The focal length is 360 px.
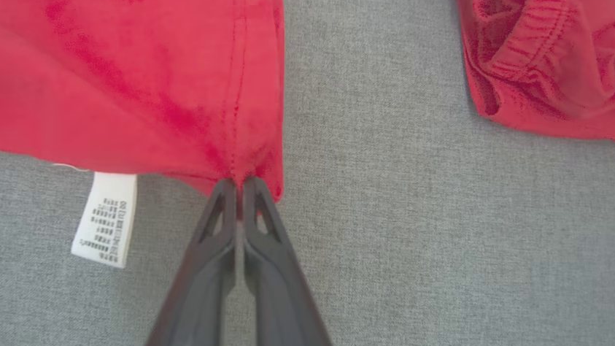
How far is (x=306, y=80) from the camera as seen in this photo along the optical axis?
7.43 inches

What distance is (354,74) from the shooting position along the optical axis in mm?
196

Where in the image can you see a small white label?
[104, 217]

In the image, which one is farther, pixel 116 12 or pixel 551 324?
pixel 551 324

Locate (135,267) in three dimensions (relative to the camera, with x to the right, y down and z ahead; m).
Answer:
(-0.078, 0.043, 0.152)

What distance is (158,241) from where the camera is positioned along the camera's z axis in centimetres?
15.7

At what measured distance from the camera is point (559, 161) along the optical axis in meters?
0.218

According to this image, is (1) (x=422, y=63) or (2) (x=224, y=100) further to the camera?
(1) (x=422, y=63)

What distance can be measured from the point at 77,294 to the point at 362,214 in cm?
14.0

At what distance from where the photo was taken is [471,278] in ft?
0.630

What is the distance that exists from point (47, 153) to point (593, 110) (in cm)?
26.6

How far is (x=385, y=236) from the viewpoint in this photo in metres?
0.184

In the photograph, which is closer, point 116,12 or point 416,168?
point 116,12

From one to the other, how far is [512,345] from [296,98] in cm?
16.7

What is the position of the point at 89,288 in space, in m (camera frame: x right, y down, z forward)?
(-0.098, 0.053, 0.147)

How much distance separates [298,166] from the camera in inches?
7.02

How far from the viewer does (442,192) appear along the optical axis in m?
0.196

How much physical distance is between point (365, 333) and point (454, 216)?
75mm
